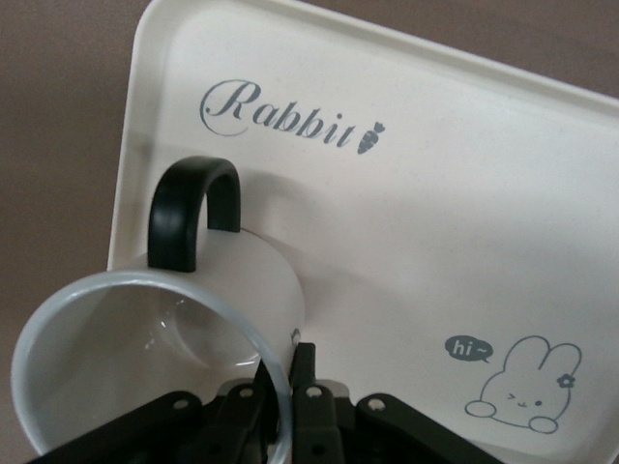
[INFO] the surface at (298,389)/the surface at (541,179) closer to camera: the surface at (298,389)
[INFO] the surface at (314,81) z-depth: 172 mm
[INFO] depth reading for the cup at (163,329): 198 mm
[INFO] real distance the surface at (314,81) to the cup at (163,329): 147 mm
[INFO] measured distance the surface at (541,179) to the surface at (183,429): 186 mm
